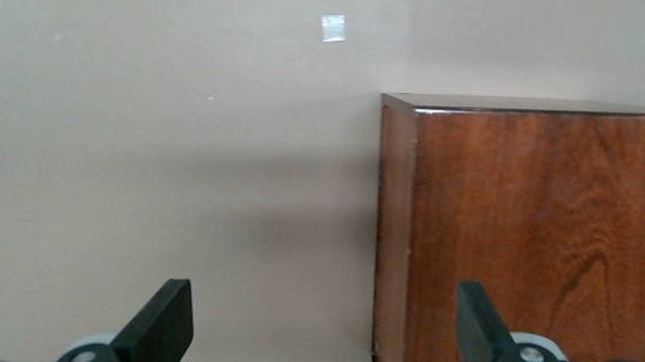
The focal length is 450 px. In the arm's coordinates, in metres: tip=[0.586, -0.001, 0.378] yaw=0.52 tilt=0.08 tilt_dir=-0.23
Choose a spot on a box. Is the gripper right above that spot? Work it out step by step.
Box: at (546, 237)
Spot straight below the gripper: (325, 132)
Error right in the picture ≈ 0.174 m
Error up in the picture ≈ -0.057 m
Picture right, in the arm's axes = (cos(yaw), sin(yaw)) = (cos(0.52), sin(0.52)) = (0.868, 0.497)
Picture up, in the arm's axes = (-sin(yaw), cos(yaw)) = (-0.497, 0.868)
Move = error right × picture right + error up × picture up = 0.174 × (0.868, 0.497) + (-0.057) × (-0.497, 0.868) = (0.179, 0.037) m
Goal = tip + move = (0.586, -0.001) + (0.179, 0.037) = (0.765, 0.036) m
Length of the move = √(0.179² + 0.037²) = 0.183 m
Lined up (within 0.02 m)? 0.183 ≥ 0.02, so no
